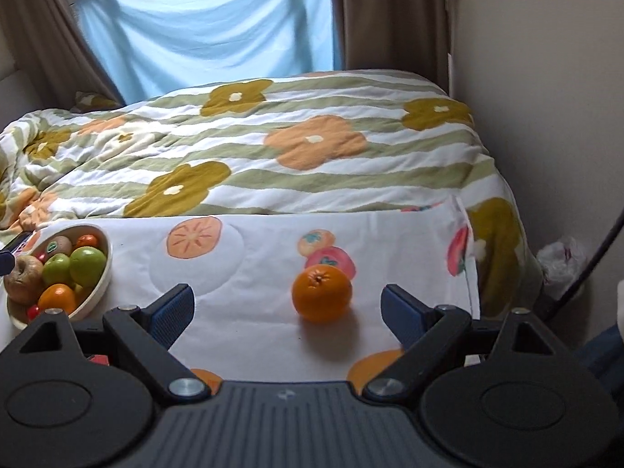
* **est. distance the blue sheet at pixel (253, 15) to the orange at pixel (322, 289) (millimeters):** 1503
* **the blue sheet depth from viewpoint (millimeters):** 1428
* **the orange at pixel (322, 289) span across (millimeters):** 59
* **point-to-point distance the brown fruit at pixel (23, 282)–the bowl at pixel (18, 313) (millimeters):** 53
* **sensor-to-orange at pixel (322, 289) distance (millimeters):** 314
